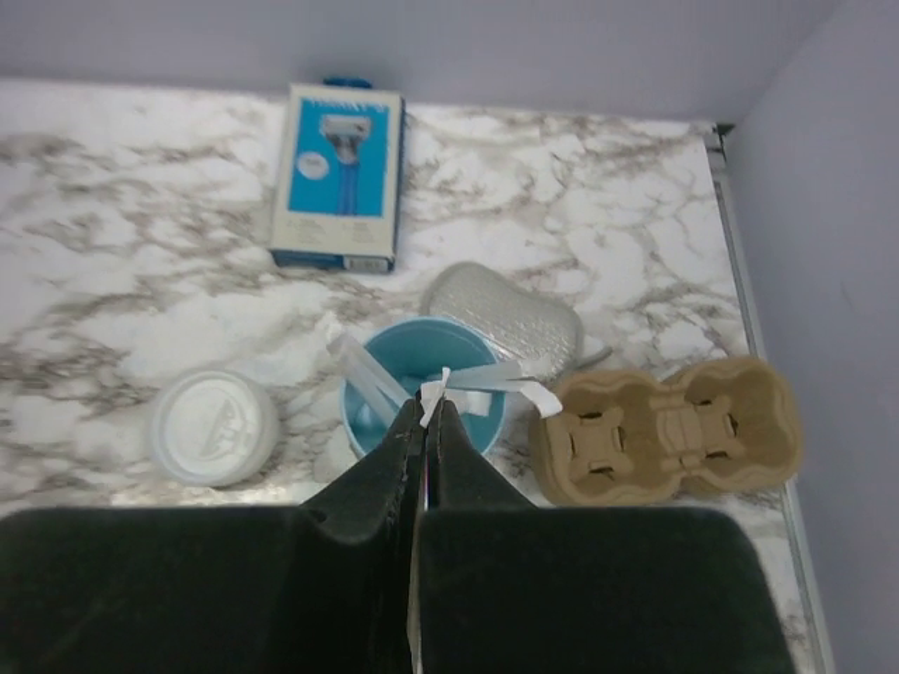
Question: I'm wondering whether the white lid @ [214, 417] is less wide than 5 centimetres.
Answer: no

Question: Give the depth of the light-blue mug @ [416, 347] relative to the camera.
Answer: 41 centimetres

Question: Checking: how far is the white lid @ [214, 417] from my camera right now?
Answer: 44 centimetres

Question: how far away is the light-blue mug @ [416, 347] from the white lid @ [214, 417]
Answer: 18 centimetres

